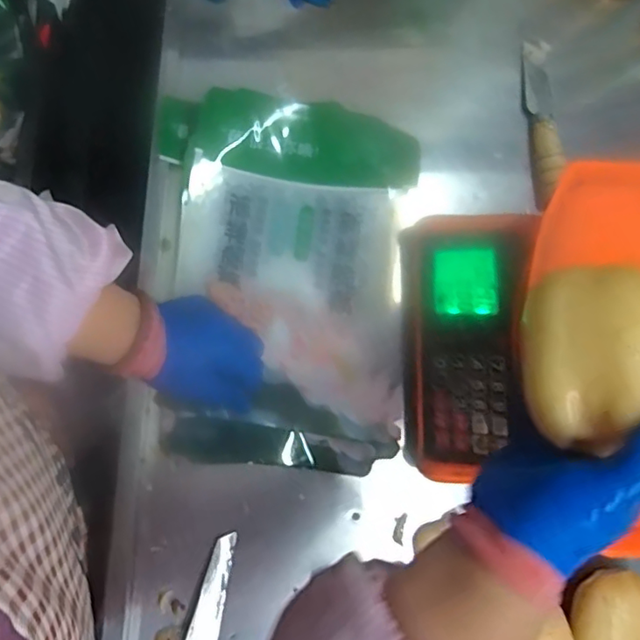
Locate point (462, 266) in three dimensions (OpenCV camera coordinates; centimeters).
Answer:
(12.4, -5.1, 51.3)

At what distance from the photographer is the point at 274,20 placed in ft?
1.907

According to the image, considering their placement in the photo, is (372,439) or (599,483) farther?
(372,439)

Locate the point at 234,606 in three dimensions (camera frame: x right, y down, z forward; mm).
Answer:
(-81, 251, 537)

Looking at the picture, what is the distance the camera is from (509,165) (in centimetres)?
141.0

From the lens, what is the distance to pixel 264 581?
54.8cm

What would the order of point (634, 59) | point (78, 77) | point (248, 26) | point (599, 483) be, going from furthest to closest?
point (78, 77)
point (634, 59)
point (248, 26)
point (599, 483)

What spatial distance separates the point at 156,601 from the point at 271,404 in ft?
0.657

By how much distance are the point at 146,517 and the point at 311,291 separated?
25.6 cm

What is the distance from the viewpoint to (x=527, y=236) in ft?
1.583

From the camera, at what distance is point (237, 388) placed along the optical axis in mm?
497

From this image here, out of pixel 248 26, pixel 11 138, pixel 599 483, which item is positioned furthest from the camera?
pixel 248 26

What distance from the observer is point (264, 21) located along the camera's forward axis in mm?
580

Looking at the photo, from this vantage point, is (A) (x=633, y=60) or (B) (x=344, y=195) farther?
(A) (x=633, y=60)

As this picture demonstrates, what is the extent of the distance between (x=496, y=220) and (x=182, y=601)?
17.12 inches

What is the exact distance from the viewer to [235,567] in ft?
1.774

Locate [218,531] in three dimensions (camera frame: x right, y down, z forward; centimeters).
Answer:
(-9.6, 18.9, 53.5)

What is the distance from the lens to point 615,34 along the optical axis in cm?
64.5

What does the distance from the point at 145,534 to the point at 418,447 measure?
259mm

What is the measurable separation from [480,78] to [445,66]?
0.275 feet

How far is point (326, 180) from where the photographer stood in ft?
1.788

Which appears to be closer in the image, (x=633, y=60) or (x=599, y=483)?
(x=599, y=483)

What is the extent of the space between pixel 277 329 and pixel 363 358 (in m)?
0.083
